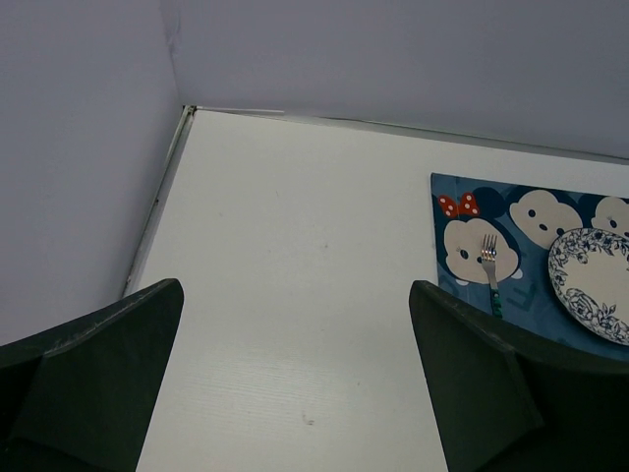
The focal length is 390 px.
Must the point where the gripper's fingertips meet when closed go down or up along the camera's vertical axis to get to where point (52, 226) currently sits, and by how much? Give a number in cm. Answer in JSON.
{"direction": "up", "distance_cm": 3.5}

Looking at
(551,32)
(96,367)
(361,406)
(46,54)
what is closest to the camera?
(96,367)

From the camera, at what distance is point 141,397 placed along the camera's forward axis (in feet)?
0.373

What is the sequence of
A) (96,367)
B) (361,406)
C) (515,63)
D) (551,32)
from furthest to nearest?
1. (515,63)
2. (551,32)
3. (361,406)
4. (96,367)

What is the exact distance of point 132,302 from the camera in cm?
11.3

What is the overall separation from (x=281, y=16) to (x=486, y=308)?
0.589m

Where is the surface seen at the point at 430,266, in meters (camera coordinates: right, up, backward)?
(0.204, -0.042, -0.651)

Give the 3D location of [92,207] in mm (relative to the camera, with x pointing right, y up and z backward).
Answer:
(-297, 47, -519)

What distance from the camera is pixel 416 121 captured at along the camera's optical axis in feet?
2.645

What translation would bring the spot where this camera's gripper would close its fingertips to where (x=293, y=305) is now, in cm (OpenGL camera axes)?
(-2.1, -8.2, -45.3)

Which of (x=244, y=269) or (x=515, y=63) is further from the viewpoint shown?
(x=515, y=63)

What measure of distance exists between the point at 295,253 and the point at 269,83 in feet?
1.167

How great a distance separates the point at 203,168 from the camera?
0.720 metres

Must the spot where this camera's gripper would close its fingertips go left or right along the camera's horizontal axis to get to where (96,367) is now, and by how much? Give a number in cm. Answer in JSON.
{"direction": "left", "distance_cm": 4.5}

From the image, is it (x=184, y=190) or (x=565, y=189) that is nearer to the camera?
(x=184, y=190)

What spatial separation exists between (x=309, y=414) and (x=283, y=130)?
53.4 centimetres

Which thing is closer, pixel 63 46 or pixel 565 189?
pixel 63 46

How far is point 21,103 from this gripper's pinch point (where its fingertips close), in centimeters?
38.5

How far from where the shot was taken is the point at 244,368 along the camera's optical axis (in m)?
0.551

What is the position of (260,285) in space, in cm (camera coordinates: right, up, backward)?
(-7.9, -6.9, -61.4)

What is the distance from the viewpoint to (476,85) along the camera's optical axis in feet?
2.347

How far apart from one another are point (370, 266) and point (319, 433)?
26.6 cm

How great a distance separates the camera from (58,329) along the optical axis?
3.61 inches

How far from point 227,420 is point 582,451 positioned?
52.4 cm

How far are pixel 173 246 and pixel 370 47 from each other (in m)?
0.484

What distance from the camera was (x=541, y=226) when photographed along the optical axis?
0.706 meters

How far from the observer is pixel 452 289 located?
632mm
